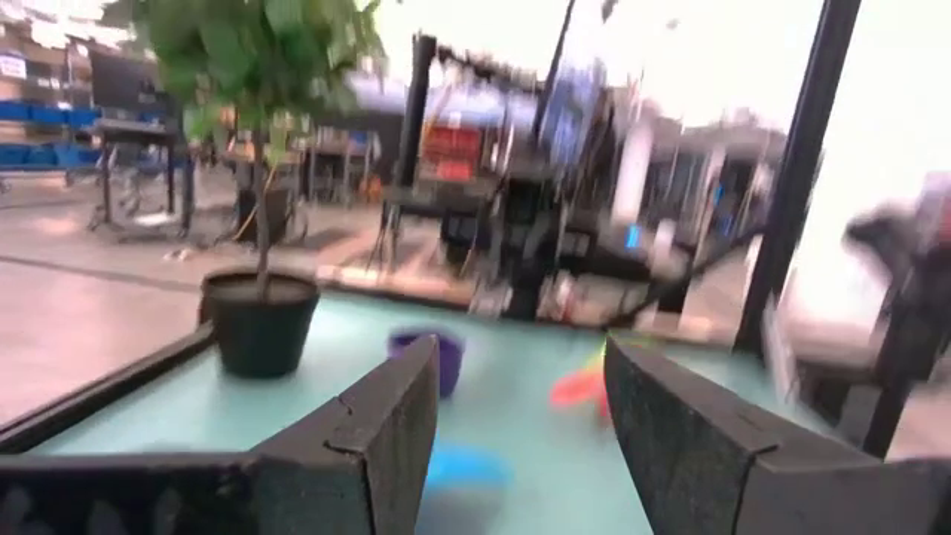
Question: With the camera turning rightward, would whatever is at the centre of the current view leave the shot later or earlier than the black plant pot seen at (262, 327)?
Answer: later

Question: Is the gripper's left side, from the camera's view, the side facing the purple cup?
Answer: yes

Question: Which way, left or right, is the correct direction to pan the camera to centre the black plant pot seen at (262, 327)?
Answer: left

